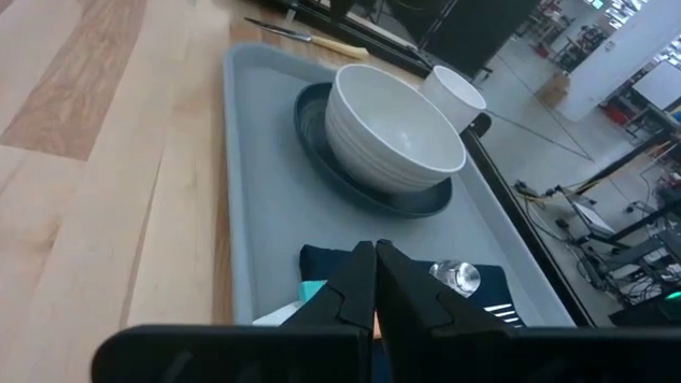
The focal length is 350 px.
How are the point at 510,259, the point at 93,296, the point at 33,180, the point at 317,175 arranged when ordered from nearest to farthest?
1. the point at 93,296
2. the point at 33,180
3. the point at 317,175
4. the point at 510,259

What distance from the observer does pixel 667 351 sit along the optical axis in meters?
0.035

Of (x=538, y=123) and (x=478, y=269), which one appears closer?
(x=478, y=269)

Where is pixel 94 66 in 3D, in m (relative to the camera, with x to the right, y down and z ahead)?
(-0.206, -0.105, 0.289)

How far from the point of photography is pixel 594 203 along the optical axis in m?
3.279

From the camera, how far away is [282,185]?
0.306 m

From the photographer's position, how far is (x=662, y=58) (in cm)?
392.6

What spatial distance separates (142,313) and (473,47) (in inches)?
161.96

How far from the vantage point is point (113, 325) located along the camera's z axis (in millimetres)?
180

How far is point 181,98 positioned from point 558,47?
209.90 inches

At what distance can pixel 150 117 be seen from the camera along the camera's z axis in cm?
28.3

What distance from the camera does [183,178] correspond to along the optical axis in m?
0.262

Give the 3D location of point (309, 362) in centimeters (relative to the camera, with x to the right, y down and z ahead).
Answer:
(-0.3, 1.8, 3.6)

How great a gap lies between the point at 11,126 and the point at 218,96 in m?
0.162

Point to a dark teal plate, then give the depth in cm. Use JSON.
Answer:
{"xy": [316, 159], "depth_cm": 31.5}

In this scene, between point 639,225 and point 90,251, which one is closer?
point 90,251

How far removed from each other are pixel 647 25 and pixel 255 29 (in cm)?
521.9

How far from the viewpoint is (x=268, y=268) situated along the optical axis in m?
0.245
